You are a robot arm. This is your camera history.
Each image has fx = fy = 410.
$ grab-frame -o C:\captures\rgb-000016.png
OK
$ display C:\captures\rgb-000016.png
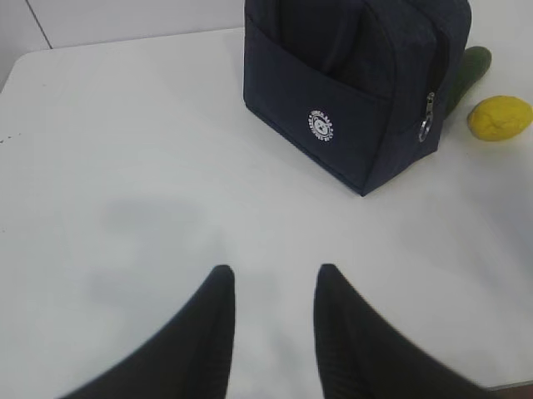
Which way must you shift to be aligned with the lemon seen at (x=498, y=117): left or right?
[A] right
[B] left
A
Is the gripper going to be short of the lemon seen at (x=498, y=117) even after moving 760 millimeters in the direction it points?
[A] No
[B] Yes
A
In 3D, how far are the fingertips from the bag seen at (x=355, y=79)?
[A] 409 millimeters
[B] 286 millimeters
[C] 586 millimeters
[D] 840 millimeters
B
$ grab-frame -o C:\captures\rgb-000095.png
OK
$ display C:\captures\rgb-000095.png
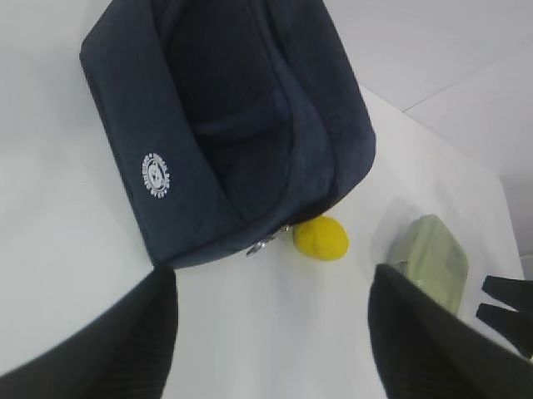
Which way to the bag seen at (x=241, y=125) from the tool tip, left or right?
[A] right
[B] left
B
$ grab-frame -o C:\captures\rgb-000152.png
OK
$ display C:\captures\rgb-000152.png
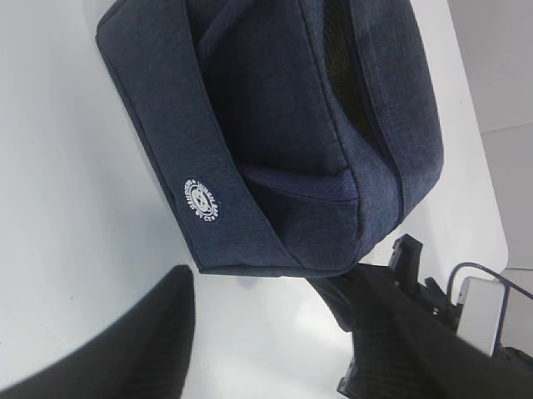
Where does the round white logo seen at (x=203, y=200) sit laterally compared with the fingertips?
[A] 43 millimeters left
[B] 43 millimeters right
A
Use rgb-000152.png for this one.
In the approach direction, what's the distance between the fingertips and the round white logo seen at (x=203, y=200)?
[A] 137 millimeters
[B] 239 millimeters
A
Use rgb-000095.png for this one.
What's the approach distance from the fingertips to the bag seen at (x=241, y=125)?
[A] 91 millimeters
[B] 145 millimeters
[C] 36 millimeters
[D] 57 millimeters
B
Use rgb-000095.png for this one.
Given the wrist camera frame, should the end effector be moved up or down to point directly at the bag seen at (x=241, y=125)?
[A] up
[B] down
A
